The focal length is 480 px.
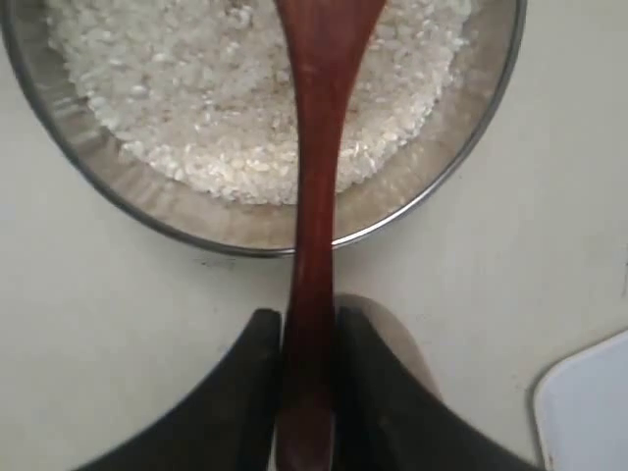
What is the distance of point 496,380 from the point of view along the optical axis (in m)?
0.311

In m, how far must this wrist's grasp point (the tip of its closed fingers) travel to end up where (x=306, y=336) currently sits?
0.019

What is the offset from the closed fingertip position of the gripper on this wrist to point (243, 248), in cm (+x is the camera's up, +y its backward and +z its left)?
(2.1, -3.8, 2.2)

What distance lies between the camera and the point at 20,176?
7.78 inches

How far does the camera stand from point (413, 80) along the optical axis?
167 mm

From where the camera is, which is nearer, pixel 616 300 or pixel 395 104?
pixel 395 104

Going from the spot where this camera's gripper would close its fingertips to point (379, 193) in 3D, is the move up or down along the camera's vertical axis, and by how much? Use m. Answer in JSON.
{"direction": "up", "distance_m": 0.039}

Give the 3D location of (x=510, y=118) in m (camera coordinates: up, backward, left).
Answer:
(0.046, -0.232, -0.094)

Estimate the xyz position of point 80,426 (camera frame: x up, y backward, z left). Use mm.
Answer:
(-112, -259, 123)

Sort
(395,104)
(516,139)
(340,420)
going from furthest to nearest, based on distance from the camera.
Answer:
(516,139)
(395,104)
(340,420)

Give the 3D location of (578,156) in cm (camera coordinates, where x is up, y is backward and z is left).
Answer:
(3.0, -25.0, -13.6)

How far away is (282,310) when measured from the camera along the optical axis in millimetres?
252

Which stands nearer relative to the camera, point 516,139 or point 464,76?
point 464,76

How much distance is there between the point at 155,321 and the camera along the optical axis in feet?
0.787

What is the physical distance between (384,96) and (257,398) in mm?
120

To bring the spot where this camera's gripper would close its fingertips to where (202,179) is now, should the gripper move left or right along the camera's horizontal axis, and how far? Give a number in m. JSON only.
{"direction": "left", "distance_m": 0.038}

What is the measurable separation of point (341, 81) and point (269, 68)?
0.247ft

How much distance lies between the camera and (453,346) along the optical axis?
0.957 feet

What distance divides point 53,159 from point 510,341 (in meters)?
0.268

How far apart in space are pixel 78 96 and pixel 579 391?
346 millimetres

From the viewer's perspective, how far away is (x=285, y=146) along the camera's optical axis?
0.562 feet

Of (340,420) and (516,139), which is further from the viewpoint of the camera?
(516,139)

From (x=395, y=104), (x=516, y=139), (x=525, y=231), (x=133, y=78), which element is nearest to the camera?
(x=133, y=78)

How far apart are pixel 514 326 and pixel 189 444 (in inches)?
10.67

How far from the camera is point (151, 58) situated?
0.487 feet

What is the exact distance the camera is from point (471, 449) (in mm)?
64

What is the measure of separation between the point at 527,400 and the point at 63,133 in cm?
32.1
